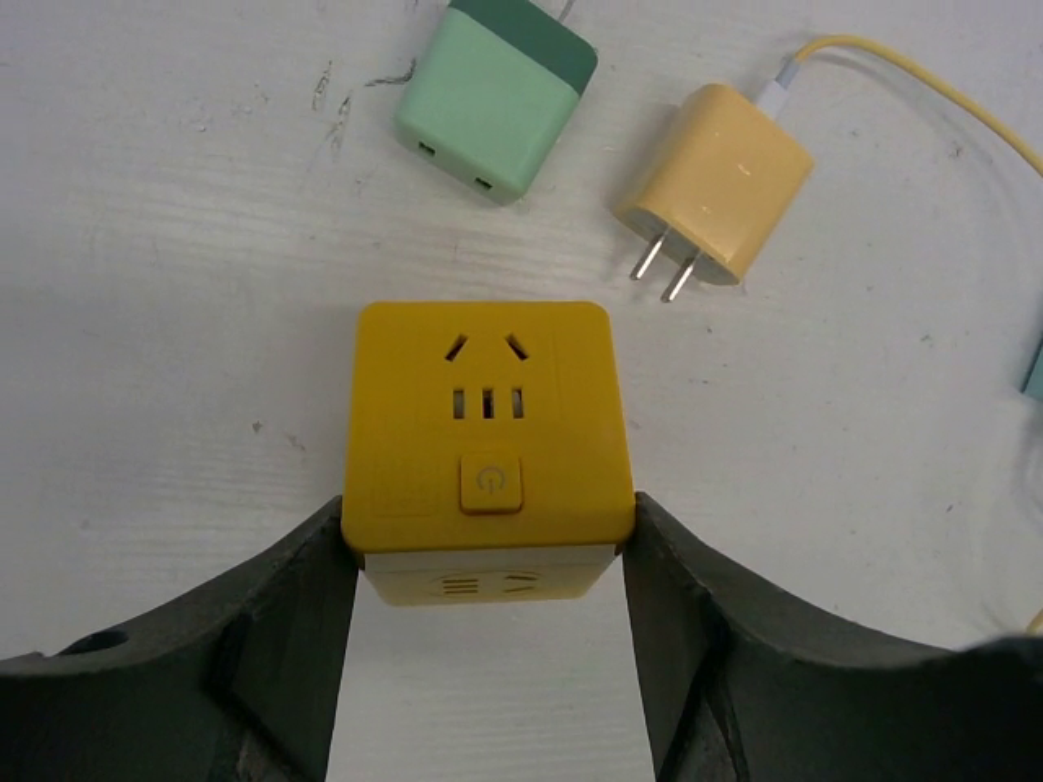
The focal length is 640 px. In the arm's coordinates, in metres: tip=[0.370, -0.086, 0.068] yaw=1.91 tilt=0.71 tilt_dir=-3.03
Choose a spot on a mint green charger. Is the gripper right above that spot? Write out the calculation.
Mint green charger: pixel (496, 100)
Spot straight below the gripper: (496, 501)
Error right in the picture ≈ 0.004 m
Error up in the picture ≈ 0.097 m
Picture right, in the arm's axes = (cos(yaw), sin(yaw)) = (cos(1.91), sin(1.91)) = (-0.333, 0.943)
Picture up, in the arm's axes = (-sin(yaw), cos(yaw)) = (-0.943, -0.333)
Move = error right * picture right + error up * picture up = 0.004 * (-0.333, 0.943) + 0.097 * (-0.943, -0.333) = (-0.093, -0.029) m
Goal = tip + move = (0.370, -0.086) + (-0.093, -0.029) = (0.277, -0.115) m
Length of the move = sqrt((-0.093)^2 + (-0.029)^2) = 0.097 m
Lined up (within 0.02 m)? 0.097 >= 0.02, so no
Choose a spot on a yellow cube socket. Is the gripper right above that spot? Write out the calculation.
Yellow cube socket: pixel (484, 427)
Spot straight below the gripper: (496, 501)
Error right in the picture ≈ -0.005 m
Error up in the picture ≈ 0.020 m
Picture right, in the arm's axes = (cos(yaw), sin(yaw)) = (cos(1.91), sin(1.91)) = (-0.333, 0.943)
Picture up, in the arm's axes = (-sin(yaw), cos(yaw)) = (-0.943, -0.333)
Move = error right * picture right + error up * picture up = -0.005 * (-0.333, 0.943) + 0.020 * (-0.943, -0.333) = (-0.017, -0.011) m
Goal = tip + move = (0.370, -0.086) + (-0.017, -0.011) = (0.353, -0.097) m
Length of the move = sqrt((-0.017)^2 + (-0.011)^2) = 0.02025 m
Lined up (within 0.02 m)? 0.02025 >= 0.02, so no
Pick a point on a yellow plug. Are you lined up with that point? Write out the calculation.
Yellow plug: pixel (717, 183)
Spot straight below the gripper: (496, 501)
Error right in the picture ≈ 0.067 m
Error up in the picture ≈ 0.079 m
Picture right, in the arm's axes = (cos(yaw), sin(yaw)) = (cos(1.91), sin(1.91)) = (-0.333, 0.943)
Picture up, in the arm's axes = (-sin(yaw), cos(yaw)) = (-0.943, -0.333)
Move = error right * picture right + error up * picture up = 0.067 * (-0.333, 0.943) + 0.079 * (-0.943, -0.333) = (-0.097, 0.037) m
Goal = tip + move = (0.370, -0.086) + (-0.097, 0.037) = (0.273, -0.049) m
Length of the move = sqrt((-0.097)^2 + 0.037^2) = 0.104 m
Lined up (within 0.02 m)? 0.104 >= 0.02, so no
